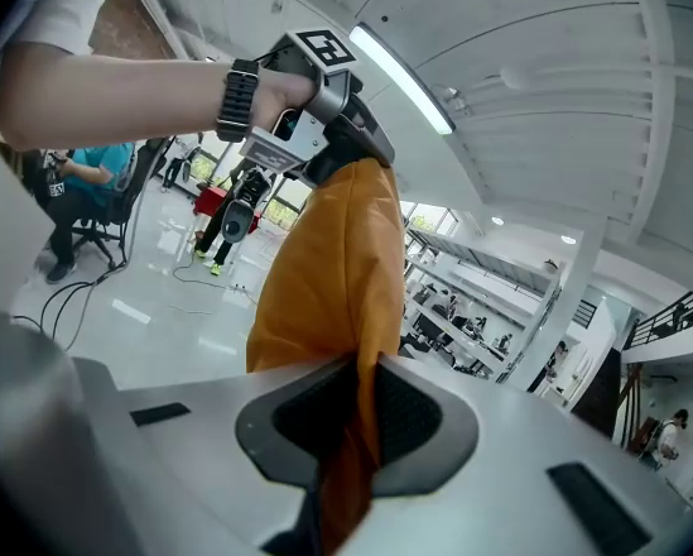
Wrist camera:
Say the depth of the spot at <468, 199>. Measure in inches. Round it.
97
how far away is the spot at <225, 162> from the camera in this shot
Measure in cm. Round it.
409
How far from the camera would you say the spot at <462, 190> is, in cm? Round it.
245
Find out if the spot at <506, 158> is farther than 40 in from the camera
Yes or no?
yes
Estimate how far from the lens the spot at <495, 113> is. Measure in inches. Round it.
40
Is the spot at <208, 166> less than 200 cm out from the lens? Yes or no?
no
